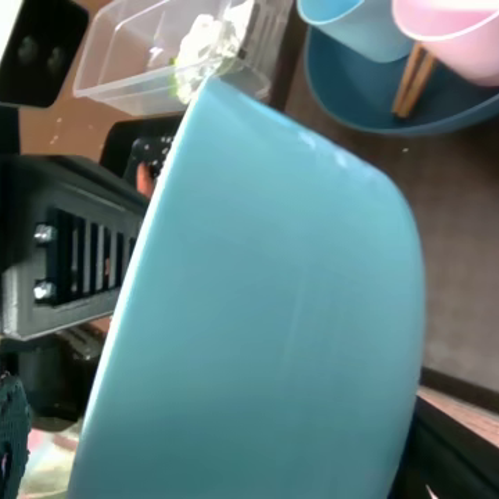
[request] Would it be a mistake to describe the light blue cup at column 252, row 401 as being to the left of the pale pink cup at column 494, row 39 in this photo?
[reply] no
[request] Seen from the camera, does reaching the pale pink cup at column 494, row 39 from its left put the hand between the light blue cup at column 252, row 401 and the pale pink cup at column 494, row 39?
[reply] yes
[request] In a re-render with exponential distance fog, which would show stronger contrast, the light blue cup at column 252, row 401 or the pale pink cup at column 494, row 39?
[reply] the light blue cup
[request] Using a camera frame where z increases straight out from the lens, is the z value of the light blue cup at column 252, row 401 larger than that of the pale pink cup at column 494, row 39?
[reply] no
